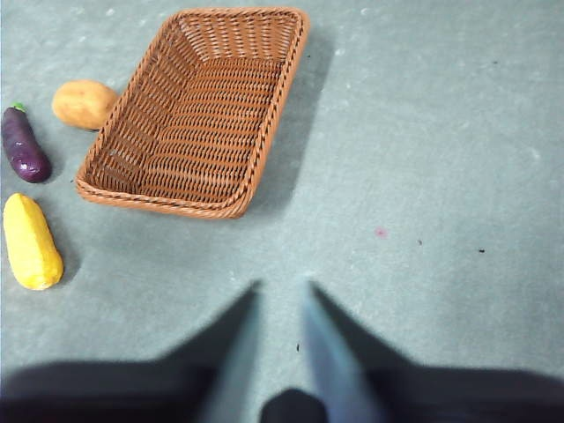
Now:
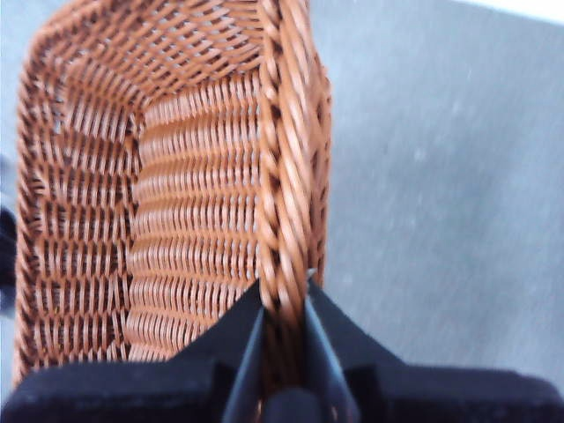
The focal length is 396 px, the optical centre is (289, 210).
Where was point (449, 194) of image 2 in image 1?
[366, 74]
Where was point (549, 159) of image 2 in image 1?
[446, 29]
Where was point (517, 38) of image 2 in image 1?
out of view
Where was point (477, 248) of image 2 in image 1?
[400, 108]
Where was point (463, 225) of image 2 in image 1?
[383, 94]
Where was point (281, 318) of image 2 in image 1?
moved
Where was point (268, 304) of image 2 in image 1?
moved
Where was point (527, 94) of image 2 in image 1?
out of view
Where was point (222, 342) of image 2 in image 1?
on the gripper
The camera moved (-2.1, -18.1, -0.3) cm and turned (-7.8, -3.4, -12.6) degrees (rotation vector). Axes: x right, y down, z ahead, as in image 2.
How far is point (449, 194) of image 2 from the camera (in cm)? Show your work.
Same point in image 1: (366, 74)
Lens distortion: small
Corrected for the turn = (366, 74) rotated by (7.8, 3.4, 12.6) degrees = (432, 33)
Disparity in y = 33 - 194 = -161 px
Pixels from centre = 33 - 210 = -177 px
Depth = (focal length * move down - pixels from centre * move ahead) / disparity = (396 * (-18.1) - (-177) * (-0.3)) / (-161) = (-7167.6 - 53.1) / (-161) = -7220.7 / (-161) = 44.8 cm
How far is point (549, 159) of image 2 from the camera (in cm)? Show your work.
Same point in image 1: (446, 29)
Lens distortion: small
Corrected for the turn = (446, 29) rotated by (7.8, 3.4, 12.6) degrees = (532, 0)
Disparity in y = 0 - 159 = -159 px
Pixels from centre = 0 - 210 = -210 px
Depth = (focal length * move down - pixels from centre * move ahead) / disparity = (396 * (-18.1) - (-210) * (-0.3)) / (-159) = (-7167.6 - 63) / (-159) = -7230.6 / (-159) = 45.5 cm
